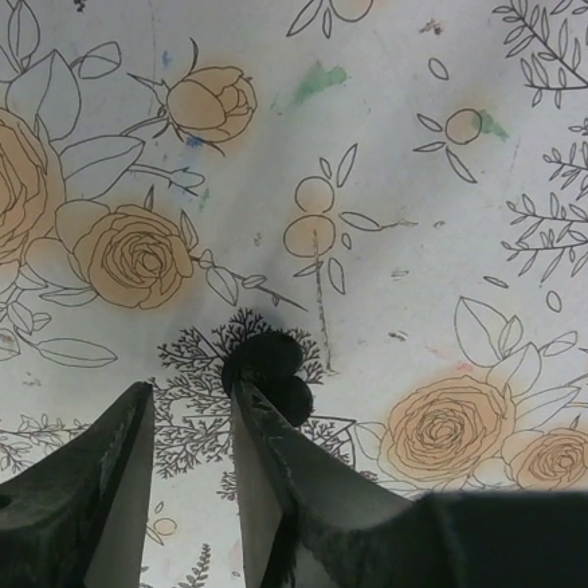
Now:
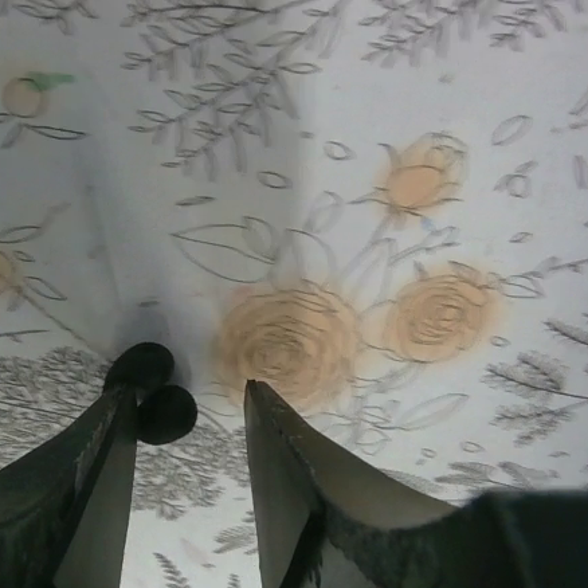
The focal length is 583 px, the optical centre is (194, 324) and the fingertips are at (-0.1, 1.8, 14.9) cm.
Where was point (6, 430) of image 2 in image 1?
[190, 372]
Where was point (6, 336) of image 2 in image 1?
[271, 294]
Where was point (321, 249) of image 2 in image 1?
[537, 369]
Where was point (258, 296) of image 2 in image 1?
[470, 377]
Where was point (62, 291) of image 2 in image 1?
[347, 287]
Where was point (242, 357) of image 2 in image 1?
[418, 417]
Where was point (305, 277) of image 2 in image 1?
[509, 382]
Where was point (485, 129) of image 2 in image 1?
out of view
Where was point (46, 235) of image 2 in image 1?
[378, 236]
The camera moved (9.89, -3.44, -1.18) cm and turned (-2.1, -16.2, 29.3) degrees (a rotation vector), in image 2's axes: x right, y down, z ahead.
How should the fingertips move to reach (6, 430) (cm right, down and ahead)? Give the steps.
Same point in image 1: (190, 372)
Lens distortion: small
With the camera's turn undone = (190, 372) rotated by (2.1, 16.2, -29.3) degrees = (372, 306)
Disparity in x = 372 - 6 = 366 px
Pixels from centre = 372 - 194 = 178 px
Depth = (focal length · move right - pixels from centre · move ahead) / disparity = (583 · 9.89 - 178 · (-1.18)) / 366 = (5765.87 - (-210.04)) / 366 = 5975.91 / 366 = 16.3 cm
Right of the camera = (x - centre x) · depth / focal length = (6 - 194) · 16.3 / 583 = -5.3 cm
Down from the camera = (y - centre y) · depth / focal length = (430 - 324) · 16.3 / 583 = 3.0 cm
From the fingertips = (right, down, depth) - fingertips = (-5.3, 3.0, 16.3) - (-0.1, 1.8, 14.9) = (-5.2, 1.2, 1.4) cm
Is that point where the fingertips would close? no
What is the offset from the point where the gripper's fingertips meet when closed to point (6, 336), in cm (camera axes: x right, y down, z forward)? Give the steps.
Same point in image 1: (271, 294)
Lens distortion: small
With the camera's turn undone = (271, 294) rotated by (2.1, 16.2, -29.3) degrees = (410, 190)
Disparity in x = 410 - 6 = 404 px
Pixels from centre = 410 - 194 = 216 px
Depth = (focal length · move right - pixels from centre · move ahead) / disparity = (583 · 9.89 - 216 · (-1.18)) / 404 = (5765.87 - (-254.88)) / 404 = 6020.75 / 404 = 14.9 cm
Right of the camera = (x - centre x) · depth / focal length = (6 - 194) · 14.9 / 583 = -4.8 cm
Down from the camera = (y - centre y) · depth / focal length = (336 - 324) · 14.9 / 583 = 0.3 cm
From the fingertips = (right, down, depth) - fingertips = (-4.8, 0.3, 14.9) - (-0.1, 1.8, 14.9) = (-4.7, -1.5, 0.0) cm
Is that point where the fingertips would close? maybe
